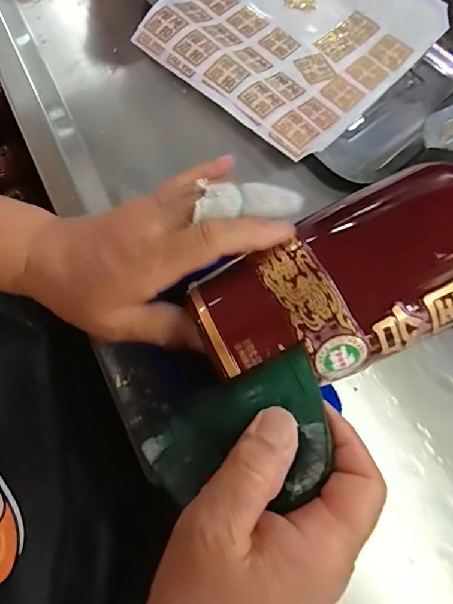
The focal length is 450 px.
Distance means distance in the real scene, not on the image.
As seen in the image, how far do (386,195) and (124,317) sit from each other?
0.518ft

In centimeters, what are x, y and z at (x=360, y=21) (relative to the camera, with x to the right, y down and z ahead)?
(13.5, -29.0, 43.8)

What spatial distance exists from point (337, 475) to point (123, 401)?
5.28 inches

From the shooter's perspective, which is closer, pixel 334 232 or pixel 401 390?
pixel 334 232

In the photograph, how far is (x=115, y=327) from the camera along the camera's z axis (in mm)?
255

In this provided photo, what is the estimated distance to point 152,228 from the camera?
0.237m

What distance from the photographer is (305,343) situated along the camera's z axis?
0.235m

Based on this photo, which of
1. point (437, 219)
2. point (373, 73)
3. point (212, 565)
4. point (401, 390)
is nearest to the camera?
point (212, 565)

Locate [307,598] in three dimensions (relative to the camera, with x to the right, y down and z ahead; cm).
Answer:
(2.6, 10.7, 20.7)

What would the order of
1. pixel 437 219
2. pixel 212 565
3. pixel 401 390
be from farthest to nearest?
pixel 401 390, pixel 437 219, pixel 212 565

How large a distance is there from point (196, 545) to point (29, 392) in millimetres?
244

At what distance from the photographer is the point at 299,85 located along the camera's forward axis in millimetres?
409

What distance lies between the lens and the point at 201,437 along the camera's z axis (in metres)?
0.242

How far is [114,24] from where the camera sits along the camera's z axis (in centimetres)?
41.3

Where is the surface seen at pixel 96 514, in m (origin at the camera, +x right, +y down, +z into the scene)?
(-0.106, 0.155, 0.375)

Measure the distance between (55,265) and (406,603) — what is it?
0.287 meters

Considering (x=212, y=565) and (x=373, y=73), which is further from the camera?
(x=373, y=73)

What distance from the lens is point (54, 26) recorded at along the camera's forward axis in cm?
51.2

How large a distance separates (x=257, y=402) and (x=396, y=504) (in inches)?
6.37

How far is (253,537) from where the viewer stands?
0.695ft

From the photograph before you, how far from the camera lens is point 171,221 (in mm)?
238

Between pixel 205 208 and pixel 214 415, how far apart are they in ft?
0.342
